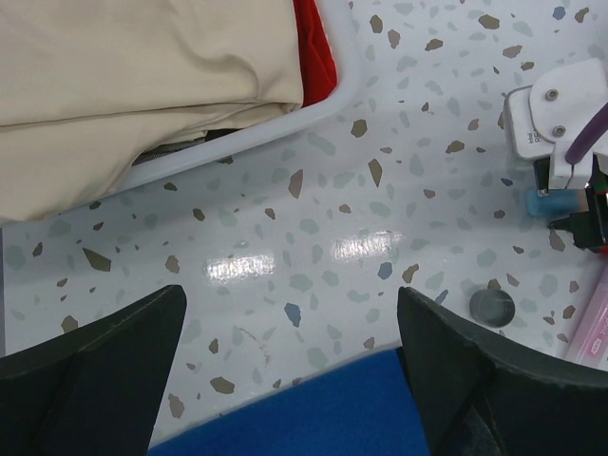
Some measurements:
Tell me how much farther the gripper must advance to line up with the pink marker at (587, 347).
~4.7 cm
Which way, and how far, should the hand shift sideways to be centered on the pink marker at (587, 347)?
right: 23.7 cm
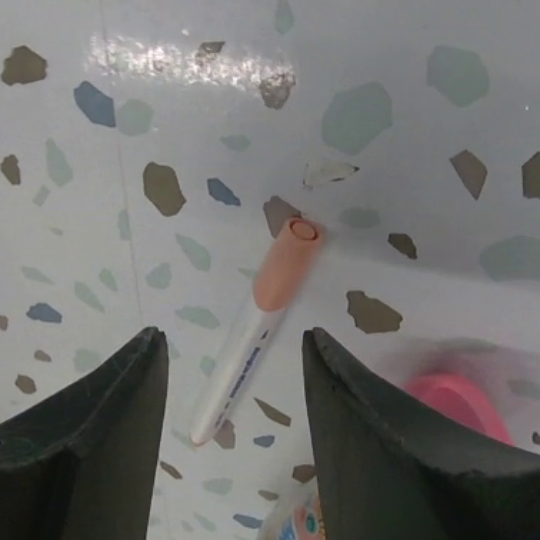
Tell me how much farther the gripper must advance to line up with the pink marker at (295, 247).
~3.1 cm
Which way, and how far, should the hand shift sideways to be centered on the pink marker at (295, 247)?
right: 1.8 cm
